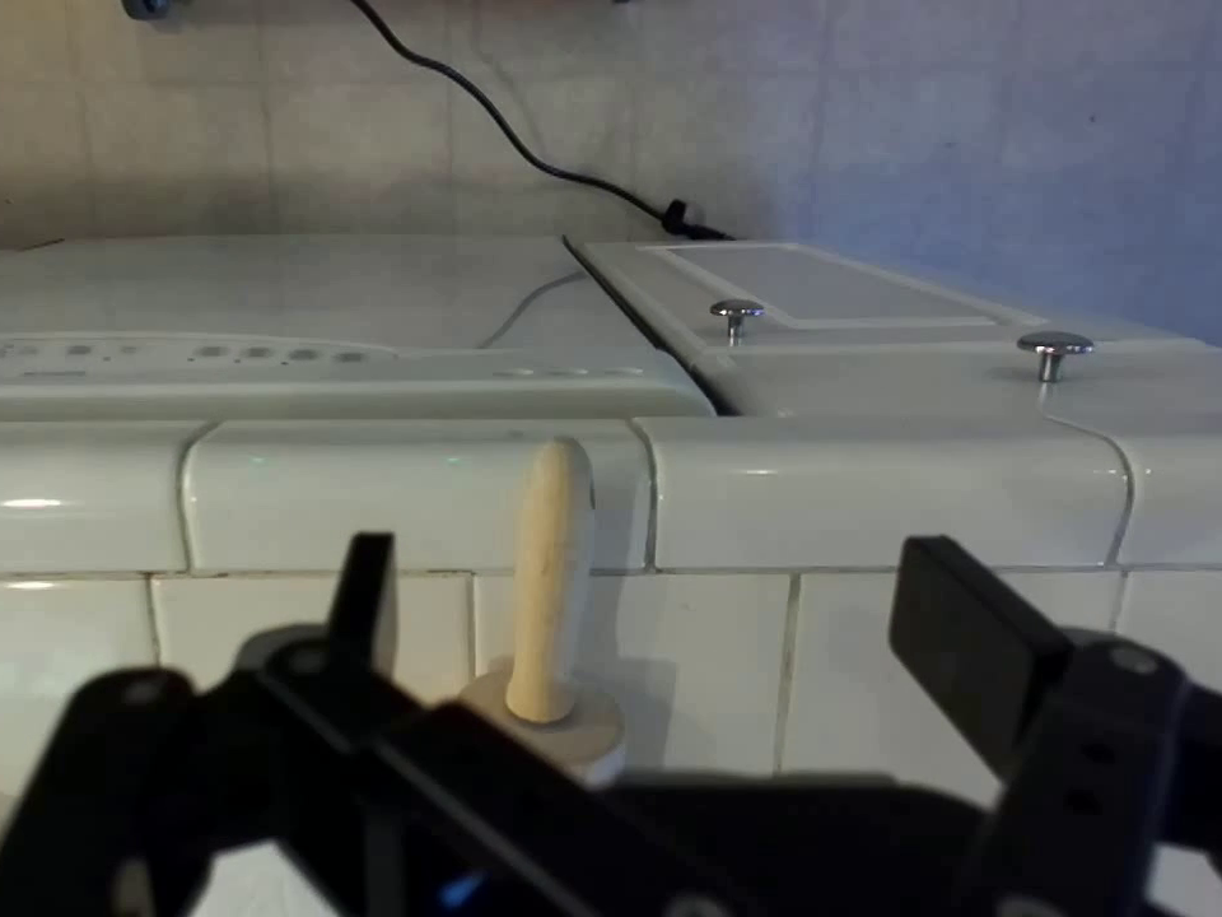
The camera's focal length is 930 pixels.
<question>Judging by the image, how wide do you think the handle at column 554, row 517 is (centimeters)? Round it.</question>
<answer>2 cm.</answer>
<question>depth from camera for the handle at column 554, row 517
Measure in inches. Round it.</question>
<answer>11 in.</answer>
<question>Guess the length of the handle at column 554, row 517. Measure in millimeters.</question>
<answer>91 mm.</answer>
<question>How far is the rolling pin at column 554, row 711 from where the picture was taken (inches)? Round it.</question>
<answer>12 in.</answer>
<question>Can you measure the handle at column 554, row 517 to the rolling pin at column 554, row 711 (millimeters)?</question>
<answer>65 mm.</answer>
